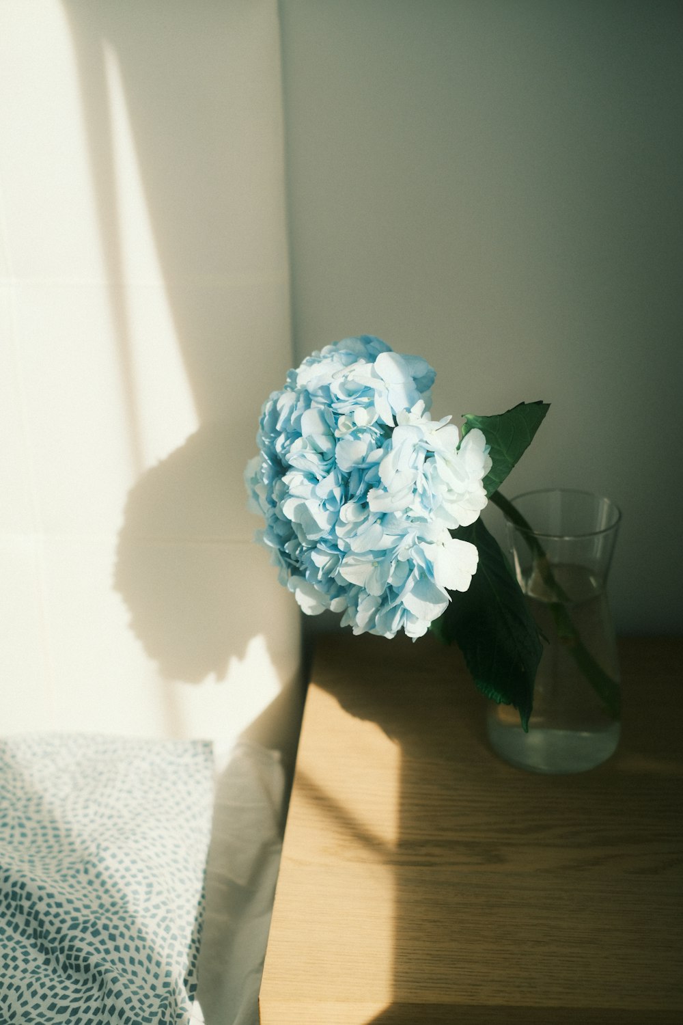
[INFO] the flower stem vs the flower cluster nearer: The flower cluster.
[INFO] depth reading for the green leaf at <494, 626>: 26 inches.
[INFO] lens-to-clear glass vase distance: 29 inches.
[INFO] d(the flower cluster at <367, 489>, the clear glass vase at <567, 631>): 8 inches.
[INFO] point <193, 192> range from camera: 29 inches.
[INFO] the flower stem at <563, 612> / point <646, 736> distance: 6 inches.
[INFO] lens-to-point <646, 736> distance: 32 inches.
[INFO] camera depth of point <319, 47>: 30 inches.
